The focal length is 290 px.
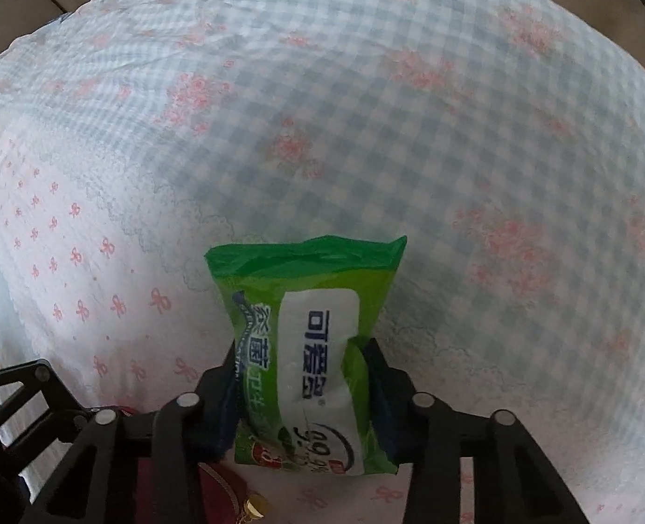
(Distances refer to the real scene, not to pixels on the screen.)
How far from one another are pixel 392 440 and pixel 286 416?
0.036 metres

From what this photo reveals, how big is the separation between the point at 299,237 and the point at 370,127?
8.8 centimetres

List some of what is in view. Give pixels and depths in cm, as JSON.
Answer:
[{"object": "green plastic wet-wipe pack", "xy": [307, 364], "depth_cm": 8.4}]

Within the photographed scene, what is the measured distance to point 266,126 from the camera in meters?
0.179

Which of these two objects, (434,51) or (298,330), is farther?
(434,51)

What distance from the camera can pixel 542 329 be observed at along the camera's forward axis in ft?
0.465

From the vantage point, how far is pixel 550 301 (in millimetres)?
144

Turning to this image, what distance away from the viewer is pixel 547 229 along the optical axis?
14.9 centimetres

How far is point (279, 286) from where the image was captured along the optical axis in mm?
90

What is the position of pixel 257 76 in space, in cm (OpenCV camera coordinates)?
(-4.8, -14.5, 18.5)

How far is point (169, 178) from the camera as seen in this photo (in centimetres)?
17.4

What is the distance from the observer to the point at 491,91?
161 mm

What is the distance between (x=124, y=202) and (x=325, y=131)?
154 mm

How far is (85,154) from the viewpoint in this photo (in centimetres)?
18.3

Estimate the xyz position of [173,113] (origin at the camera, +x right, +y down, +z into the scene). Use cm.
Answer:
(-11.8, -12.2, 18.7)

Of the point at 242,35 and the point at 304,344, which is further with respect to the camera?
the point at 242,35

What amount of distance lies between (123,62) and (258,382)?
1.138ft

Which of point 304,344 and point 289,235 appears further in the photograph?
point 289,235
